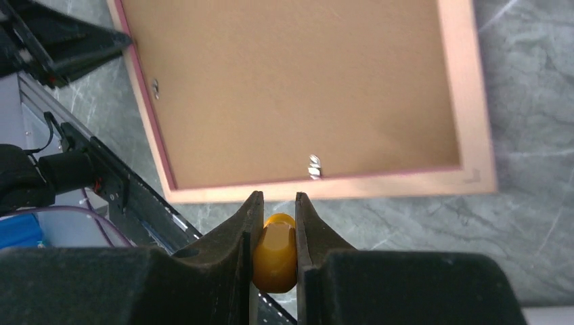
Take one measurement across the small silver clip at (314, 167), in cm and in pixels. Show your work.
True size ≈ 2.0 cm
Edge pixels: (314, 155), (314, 179)
Apparent size = 179 - 155 = 24 px
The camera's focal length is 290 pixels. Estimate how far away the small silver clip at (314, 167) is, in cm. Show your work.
Distance = focal length * true size / apparent size = 290 * 2.0 / 24 = 24.2 cm
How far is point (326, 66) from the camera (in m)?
0.218
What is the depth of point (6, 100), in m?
0.592
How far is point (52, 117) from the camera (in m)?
0.504
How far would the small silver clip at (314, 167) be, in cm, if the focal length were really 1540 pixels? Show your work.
Distance = focal length * true size / apparent size = 1540 * 2.0 / 24 = 128.3 cm
